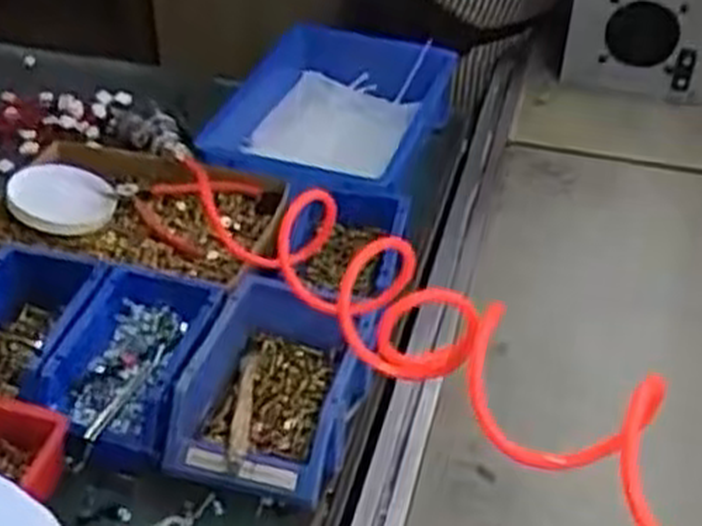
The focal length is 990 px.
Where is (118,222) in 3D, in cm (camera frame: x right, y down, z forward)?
(-22.3, -3.8, 95.0)

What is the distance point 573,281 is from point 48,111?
2.114 feet

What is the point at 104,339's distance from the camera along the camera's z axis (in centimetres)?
86.2

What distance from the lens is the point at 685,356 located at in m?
1.02

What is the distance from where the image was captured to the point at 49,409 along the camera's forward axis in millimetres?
768

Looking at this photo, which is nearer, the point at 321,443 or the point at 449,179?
the point at 321,443

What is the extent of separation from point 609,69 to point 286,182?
50.6cm

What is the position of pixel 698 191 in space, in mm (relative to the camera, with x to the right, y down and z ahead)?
(400, -82, 1134)

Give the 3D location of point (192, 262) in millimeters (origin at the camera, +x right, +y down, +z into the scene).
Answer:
(-144, -1, 895)

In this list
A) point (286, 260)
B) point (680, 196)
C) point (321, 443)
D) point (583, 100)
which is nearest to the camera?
point (321, 443)

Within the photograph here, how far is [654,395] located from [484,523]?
292mm

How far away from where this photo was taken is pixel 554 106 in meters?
1.27

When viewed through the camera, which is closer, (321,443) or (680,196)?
(321,443)

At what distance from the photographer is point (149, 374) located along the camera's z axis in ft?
2.65

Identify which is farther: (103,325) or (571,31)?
(571,31)

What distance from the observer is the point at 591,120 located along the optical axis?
1.24 metres

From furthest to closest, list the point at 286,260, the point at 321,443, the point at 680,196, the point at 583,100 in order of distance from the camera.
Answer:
the point at 583,100
the point at 680,196
the point at 286,260
the point at 321,443

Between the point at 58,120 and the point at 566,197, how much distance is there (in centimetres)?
60.1

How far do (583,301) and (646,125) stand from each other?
0.948ft

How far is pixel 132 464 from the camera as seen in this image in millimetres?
772

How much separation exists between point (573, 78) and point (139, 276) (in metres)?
0.69

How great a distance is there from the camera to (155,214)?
0.95 m

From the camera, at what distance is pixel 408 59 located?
3.769 feet
